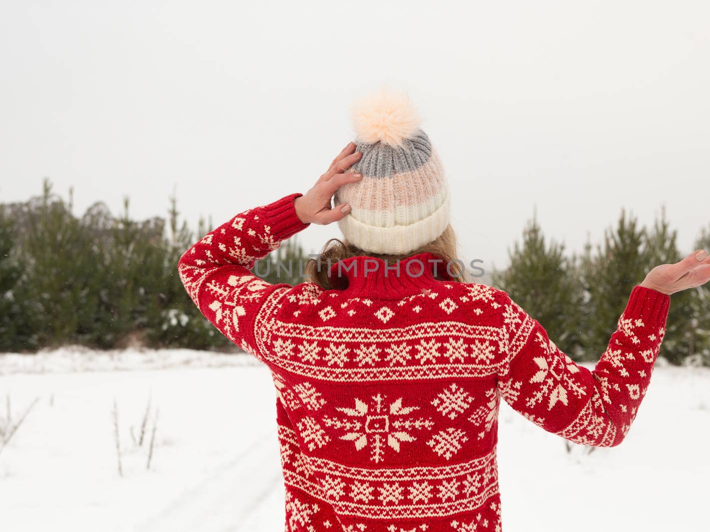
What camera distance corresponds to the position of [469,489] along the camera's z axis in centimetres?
119

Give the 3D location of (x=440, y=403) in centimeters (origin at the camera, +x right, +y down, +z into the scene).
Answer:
(17, 27, 113)

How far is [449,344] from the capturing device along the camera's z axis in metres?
1.10

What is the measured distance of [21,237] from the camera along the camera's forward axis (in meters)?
17.1

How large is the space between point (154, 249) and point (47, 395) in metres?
8.35

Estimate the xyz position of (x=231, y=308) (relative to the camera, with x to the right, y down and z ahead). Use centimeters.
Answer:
(-28, 10, 129)

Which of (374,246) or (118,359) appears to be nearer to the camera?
(374,246)

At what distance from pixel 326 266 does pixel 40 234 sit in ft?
51.4

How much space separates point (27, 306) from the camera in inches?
545

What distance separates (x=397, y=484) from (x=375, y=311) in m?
0.37

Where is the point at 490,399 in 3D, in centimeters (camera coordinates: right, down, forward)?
(28, 27, 117)

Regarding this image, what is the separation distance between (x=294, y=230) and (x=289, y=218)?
4 cm

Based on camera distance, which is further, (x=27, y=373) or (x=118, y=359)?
(x=118, y=359)

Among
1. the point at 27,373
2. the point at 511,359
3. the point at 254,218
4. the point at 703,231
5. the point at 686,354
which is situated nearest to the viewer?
the point at 511,359

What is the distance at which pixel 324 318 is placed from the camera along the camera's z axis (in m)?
1.17

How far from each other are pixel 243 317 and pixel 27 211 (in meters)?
19.3

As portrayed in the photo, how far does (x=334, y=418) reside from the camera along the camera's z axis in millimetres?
1198

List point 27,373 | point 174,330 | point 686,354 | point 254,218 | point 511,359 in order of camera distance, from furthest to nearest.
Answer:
point 174,330 → point 686,354 → point 27,373 → point 254,218 → point 511,359

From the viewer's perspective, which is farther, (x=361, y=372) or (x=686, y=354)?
(x=686, y=354)

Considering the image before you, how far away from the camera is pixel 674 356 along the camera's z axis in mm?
12008

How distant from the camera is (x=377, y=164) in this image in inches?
48.4

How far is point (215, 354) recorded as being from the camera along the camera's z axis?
1343cm

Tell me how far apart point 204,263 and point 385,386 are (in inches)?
22.7
